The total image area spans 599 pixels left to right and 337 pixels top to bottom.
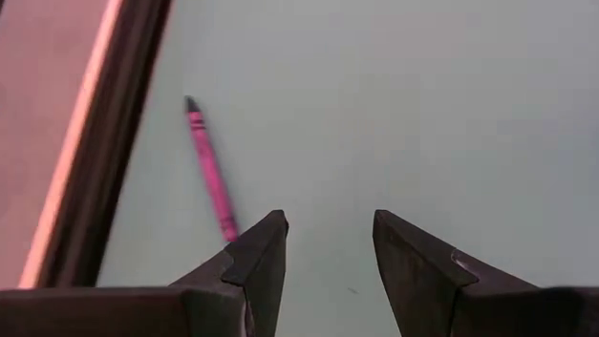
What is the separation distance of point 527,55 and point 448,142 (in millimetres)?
72

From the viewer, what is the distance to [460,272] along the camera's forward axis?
63 millimetres

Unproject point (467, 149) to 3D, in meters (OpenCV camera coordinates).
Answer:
(0.090, -0.010, 0.165)

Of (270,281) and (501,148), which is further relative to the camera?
(501,148)

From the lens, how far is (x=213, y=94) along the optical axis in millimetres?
182

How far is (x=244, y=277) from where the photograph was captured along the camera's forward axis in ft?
0.202

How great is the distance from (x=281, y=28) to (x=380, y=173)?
107 millimetres

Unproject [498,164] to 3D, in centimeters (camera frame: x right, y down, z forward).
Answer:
(10.5, -0.2, 16.1)

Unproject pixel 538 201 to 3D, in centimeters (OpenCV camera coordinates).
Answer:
(12.2, 1.7, 15.5)

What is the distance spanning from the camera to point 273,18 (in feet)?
0.633

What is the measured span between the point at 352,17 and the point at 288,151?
9.4 centimetres

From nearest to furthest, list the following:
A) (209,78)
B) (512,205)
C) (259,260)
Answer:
1. (259,260)
2. (512,205)
3. (209,78)

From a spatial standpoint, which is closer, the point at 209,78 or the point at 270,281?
the point at 270,281

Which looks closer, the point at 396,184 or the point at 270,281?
the point at 270,281

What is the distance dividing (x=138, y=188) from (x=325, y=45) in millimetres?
136

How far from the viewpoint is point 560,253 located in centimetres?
14.9

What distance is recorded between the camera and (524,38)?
0.178m

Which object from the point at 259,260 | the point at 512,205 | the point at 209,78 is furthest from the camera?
the point at 209,78

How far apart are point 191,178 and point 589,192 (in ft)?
0.681

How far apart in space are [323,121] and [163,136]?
92 mm

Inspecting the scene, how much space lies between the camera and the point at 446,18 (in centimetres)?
18.5

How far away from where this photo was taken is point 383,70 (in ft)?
0.588

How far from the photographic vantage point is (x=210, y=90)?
18.3cm
